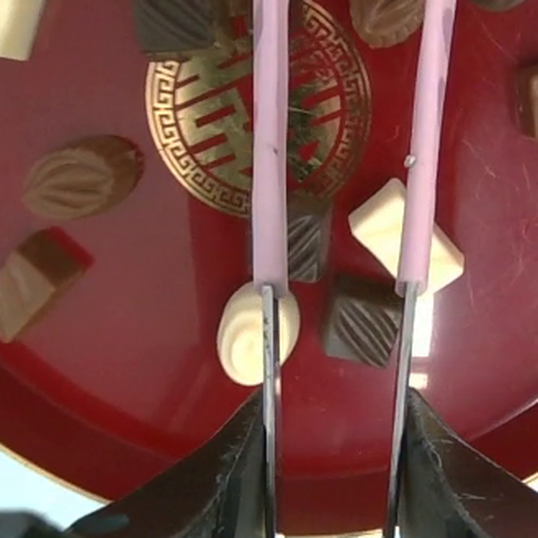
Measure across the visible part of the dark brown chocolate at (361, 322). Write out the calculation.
True size ≈ 2.7 cm
Opposite edges: (353, 358), (371, 280)
Apparent size = √((371 - 353)² + (358 - 280)²) = 80 px
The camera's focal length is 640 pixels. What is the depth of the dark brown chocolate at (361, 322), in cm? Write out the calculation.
Distance from the camera = focal length × true size / apparent size = 640 × 2.7 / 80 = 21.6 cm
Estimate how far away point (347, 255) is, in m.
0.214
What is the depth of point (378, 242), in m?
0.197
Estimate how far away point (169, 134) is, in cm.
20.3
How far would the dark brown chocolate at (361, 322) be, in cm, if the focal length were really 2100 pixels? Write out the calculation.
Distance from the camera = focal length × true size / apparent size = 2100 × 2.7 / 80 = 70.9 cm
